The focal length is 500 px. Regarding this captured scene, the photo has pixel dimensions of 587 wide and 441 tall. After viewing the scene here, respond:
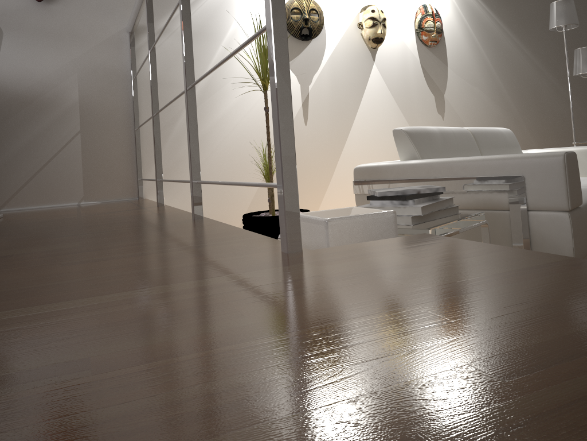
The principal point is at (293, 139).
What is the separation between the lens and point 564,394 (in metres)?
0.32

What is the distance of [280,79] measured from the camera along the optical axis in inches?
35.1

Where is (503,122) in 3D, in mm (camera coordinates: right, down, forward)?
(1745, -149, 4170)

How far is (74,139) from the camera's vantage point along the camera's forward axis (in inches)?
113

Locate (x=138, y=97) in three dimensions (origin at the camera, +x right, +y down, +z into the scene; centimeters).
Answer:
(-93, -26, 302)

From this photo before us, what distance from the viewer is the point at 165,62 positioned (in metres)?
3.10

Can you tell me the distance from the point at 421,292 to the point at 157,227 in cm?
100

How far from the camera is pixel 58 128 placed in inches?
112

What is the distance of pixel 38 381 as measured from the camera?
397 mm

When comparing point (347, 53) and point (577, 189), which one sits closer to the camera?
point (577, 189)

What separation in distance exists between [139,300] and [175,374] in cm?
26

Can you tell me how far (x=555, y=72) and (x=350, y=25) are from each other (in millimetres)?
2090

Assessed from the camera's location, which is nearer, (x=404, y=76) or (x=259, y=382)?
(x=259, y=382)

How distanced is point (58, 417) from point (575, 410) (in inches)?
12.9

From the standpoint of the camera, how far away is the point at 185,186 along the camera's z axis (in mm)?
3094

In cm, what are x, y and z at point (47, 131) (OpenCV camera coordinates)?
(-138, -5, 281)

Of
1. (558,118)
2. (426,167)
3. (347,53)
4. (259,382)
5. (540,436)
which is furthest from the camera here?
(558,118)

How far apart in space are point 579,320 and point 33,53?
2.98 metres

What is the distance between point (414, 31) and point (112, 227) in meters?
2.99

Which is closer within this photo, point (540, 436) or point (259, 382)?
point (540, 436)

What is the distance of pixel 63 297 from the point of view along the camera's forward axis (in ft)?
2.19

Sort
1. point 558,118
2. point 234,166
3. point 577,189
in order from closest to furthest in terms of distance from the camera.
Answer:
point 577,189
point 234,166
point 558,118

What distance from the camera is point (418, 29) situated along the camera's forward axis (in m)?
3.86
